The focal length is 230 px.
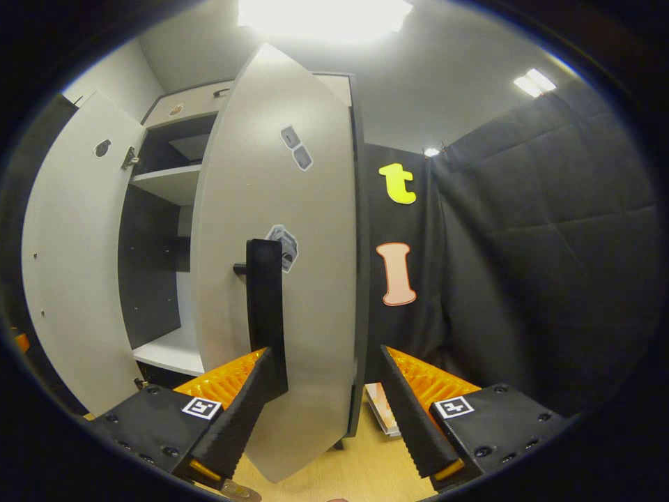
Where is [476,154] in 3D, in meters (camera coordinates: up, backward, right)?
(0.533, -0.825, 0.693)

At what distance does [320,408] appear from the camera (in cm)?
32.2

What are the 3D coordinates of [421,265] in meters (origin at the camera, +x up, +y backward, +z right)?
(-0.080, -1.064, 0.443)

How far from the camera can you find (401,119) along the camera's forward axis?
1354 millimetres

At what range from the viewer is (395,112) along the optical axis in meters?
1.38

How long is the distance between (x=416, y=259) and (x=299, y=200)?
87.1 cm

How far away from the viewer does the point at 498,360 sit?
62.0 centimetres

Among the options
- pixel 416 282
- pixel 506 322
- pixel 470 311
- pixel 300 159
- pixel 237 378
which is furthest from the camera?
pixel 416 282

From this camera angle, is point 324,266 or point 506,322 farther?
point 506,322

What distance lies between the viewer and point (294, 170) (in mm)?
327

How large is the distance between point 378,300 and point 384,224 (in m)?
0.40

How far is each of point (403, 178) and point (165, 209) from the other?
44.73 inches

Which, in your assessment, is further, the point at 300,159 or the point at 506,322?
the point at 506,322

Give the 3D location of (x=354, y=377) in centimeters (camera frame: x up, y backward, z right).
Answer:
(-25.9, -34.2, 3.9)

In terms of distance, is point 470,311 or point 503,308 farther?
point 470,311

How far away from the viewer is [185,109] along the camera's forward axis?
343 millimetres

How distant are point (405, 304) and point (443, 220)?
0.54 meters

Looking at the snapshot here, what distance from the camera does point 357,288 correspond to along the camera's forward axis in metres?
0.35

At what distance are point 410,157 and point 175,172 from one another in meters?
1.25

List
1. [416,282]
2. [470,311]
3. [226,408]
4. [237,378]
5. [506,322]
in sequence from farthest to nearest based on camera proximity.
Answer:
[416,282] > [470,311] > [506,322] > [237,378] > [226,408]

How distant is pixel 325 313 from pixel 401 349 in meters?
0.84

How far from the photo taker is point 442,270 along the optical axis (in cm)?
106.1

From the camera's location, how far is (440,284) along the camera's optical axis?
1.04 meters
